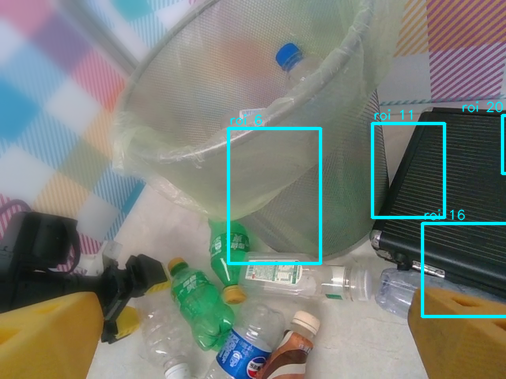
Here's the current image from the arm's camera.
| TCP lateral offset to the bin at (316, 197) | right: 6.3 centimetres |
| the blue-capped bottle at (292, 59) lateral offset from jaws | right: 5.2 centimetres |
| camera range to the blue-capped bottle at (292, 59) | 39.0 centimetres |
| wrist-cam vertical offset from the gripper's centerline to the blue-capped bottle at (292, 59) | up: 4.9 centimetres |
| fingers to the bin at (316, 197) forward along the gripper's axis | 19.9 centimetres |
